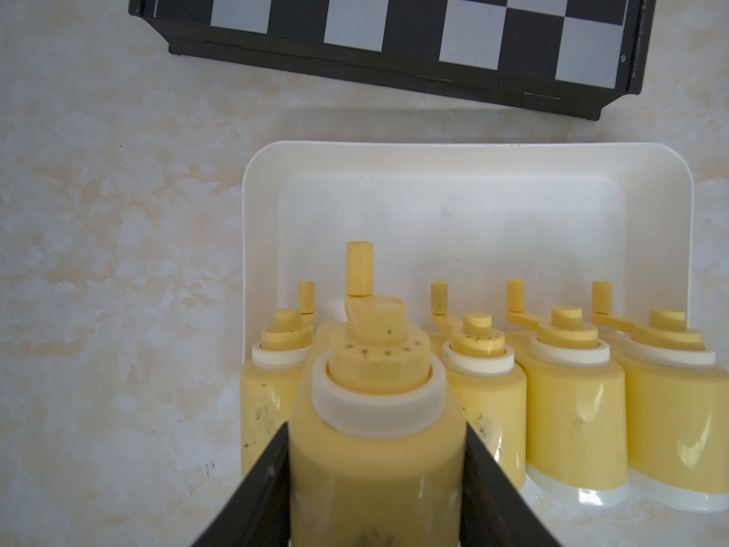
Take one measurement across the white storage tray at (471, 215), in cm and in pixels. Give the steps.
Physical size ≈ 26.7 cm
Opposite edges: (243, 247), (690, 247)
Size in the image = 690 - 243 = 447 px
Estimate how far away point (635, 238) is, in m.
0.213
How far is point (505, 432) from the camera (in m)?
0.137
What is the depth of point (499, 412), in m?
0.136
